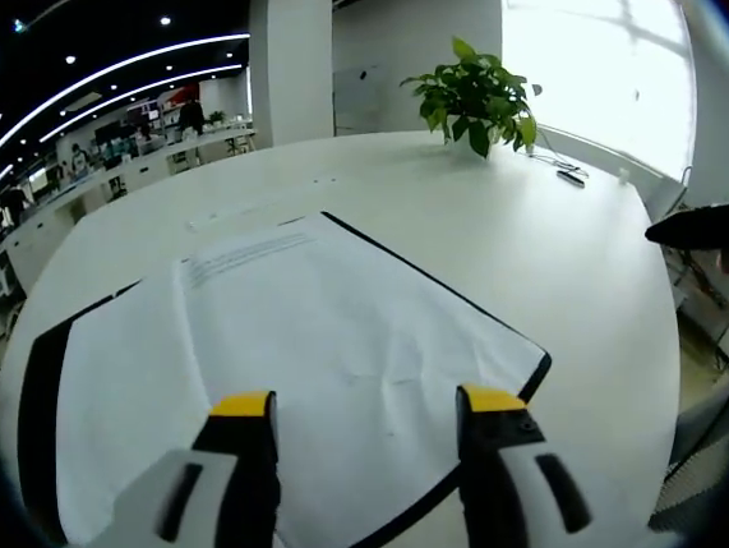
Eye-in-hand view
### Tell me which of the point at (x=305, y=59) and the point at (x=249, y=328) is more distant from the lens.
The point at (x=305, y=59) lies farther out.

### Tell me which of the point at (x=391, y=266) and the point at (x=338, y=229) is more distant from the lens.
The point at (x=338, y=229) lies farther out.

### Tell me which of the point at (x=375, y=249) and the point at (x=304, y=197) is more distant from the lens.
The point at (x=304, y=197) lies farther out.

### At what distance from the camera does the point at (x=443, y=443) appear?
I'd estimate 4.3 inches.

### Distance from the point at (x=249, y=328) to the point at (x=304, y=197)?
Best guess: 11.3 inches.

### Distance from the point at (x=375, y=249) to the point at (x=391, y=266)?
~1.3 inches

